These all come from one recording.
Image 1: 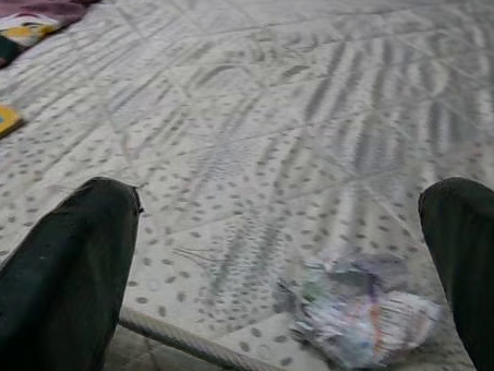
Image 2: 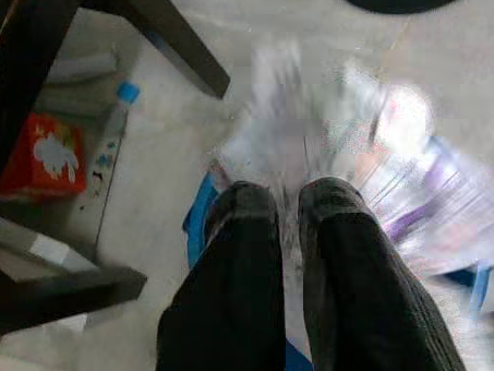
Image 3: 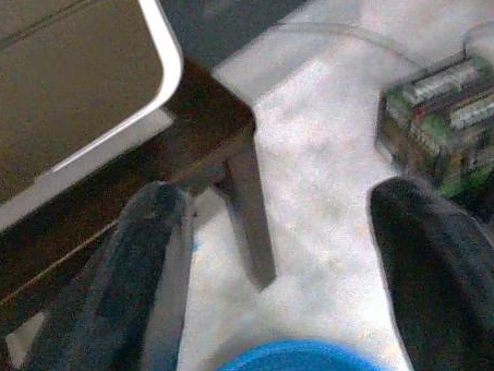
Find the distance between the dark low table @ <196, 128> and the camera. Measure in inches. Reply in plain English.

The dark low table @ <196, 128> lies at roughly 16.6 inches from the camera.

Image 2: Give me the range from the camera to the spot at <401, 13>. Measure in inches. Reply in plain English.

The spot at <401, 13> has a depth from the camera of 25.2 inches.

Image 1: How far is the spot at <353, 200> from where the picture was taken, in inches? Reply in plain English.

The z-distance from the camera to the spot at <353, 200> is 16.3 inches.

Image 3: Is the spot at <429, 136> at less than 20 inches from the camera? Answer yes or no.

No

